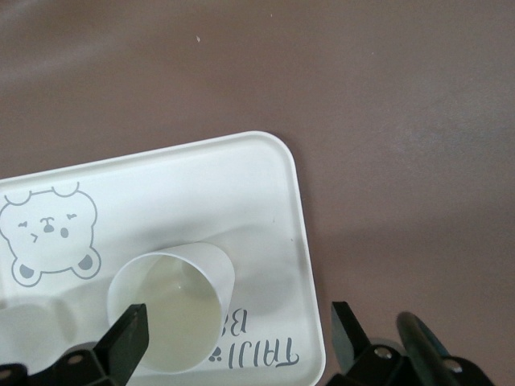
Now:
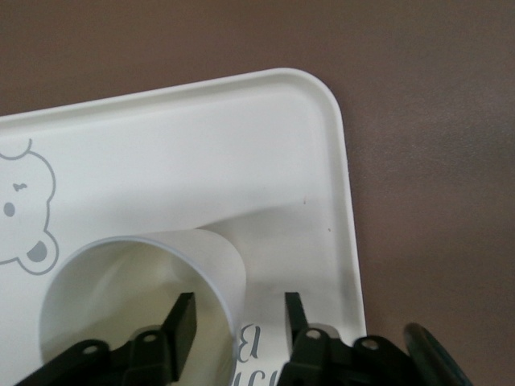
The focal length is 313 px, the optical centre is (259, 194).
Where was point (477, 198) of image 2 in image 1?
[392, 214]
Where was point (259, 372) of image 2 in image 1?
[247, 342]
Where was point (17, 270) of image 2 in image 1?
[71, 276]
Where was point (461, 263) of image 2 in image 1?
[384, 260]
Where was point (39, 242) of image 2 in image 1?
[87, 255]
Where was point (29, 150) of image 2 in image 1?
[77, 190]
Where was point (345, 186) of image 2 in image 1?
[300, 209]
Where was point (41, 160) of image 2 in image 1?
[86, 197]
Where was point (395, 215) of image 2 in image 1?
[337, 228]
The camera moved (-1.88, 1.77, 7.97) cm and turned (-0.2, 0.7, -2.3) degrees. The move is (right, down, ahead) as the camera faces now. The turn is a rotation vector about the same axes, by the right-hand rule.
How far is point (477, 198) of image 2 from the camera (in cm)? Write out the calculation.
In image 1: (392, 214)
Lens distortion: small
With the camera's turn undone = (392, 214) rotated by (0.2, -0.7, 2.3) degrees = (387, 218)
Shift in x = 387 - 477 = -90 px
Pixels from centre = 387 - 259 = 128 px
Depth = (focal length · move right - pixels from centre · move ahead) / shift = (313 · (-1.88) - 128 · 7.97) / (-90) = (-588.44 - 1020.16) / (-90) = -1608.6 / (-90) = 17.9 cm
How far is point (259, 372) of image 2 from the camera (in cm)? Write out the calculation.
In image 1: (247, 342)
Lens distortion: small
With the camera's turn undone = (247, 342) rotated by (0.2, -0.7, 2.3) degrees = (237, 340)
Shift in y = 340 - 372 = -32 px
Pixels from centre = 340 - 194 = 146 px
Depth = (focal length · move down - pixels from centre · move ahead) / shift = (313 · 1.77 - 146 · 7.97) / (-32) = (554.01 - 1163.62) / (-32) = -609.61 / (-32) = 19.1 cm
